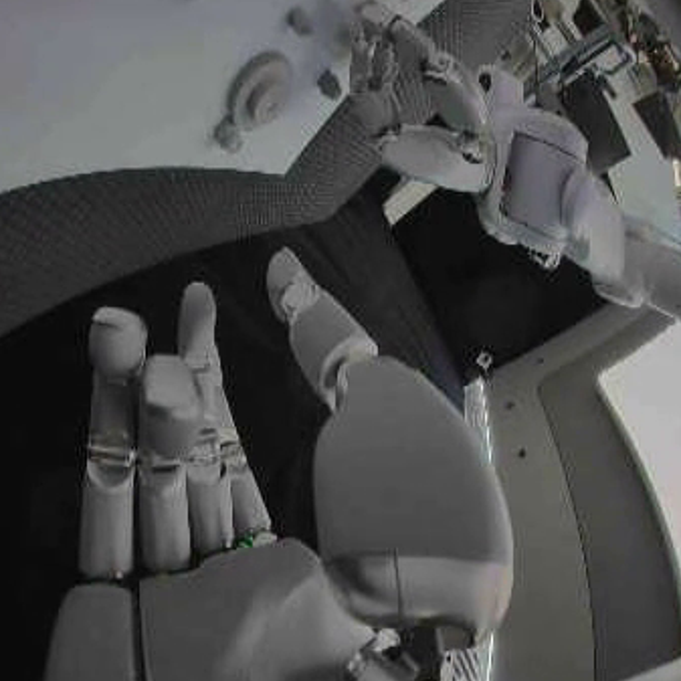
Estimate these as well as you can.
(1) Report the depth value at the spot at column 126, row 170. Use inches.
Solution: 5.9 in
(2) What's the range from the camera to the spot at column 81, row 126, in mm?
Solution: 92 mm
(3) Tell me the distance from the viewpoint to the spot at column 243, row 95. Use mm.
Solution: 175 mm
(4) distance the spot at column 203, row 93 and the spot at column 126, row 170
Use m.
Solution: 0.074 m
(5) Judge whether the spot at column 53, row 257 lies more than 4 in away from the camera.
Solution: Yes
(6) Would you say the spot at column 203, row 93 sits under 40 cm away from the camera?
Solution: Yes
